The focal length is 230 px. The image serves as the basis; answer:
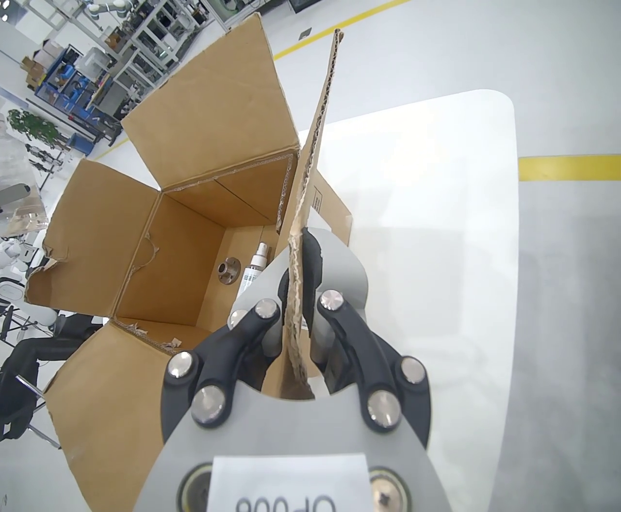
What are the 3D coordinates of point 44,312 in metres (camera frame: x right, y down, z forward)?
(-1.892, 0.479, 1.632)

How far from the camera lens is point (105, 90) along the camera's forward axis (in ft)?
13.14

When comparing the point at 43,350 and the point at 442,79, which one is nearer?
the point at 442,79

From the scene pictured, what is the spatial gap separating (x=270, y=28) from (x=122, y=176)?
10.491 ft

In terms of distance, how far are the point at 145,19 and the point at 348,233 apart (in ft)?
18.23

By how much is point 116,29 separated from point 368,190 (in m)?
5.94

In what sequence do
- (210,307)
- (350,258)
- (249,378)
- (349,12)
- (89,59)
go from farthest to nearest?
(89,59) → (349,12) → (210,307) → (350,258) → (249,378)

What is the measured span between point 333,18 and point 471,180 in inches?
98.31

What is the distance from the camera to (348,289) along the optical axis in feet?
0.31

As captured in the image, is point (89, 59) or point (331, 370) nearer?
point (331, 370)

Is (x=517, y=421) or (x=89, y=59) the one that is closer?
(x=517, y=421)

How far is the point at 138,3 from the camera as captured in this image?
3482mm

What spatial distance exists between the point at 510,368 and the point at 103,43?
6249 mm

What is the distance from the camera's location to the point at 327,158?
0.44m

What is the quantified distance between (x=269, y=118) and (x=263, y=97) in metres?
0.02

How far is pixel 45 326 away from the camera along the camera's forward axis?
5.167 feet

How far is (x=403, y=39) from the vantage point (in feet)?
4.43

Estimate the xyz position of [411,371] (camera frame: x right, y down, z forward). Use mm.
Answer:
(33, 36, 66)

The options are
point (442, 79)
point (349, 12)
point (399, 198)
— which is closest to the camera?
point (399, 198)

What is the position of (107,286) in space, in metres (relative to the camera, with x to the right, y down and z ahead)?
(-0.281, 0.056, 0.338)

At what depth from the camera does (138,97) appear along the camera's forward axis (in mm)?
4199

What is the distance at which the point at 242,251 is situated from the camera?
464 millimetres

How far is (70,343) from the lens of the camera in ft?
5.24
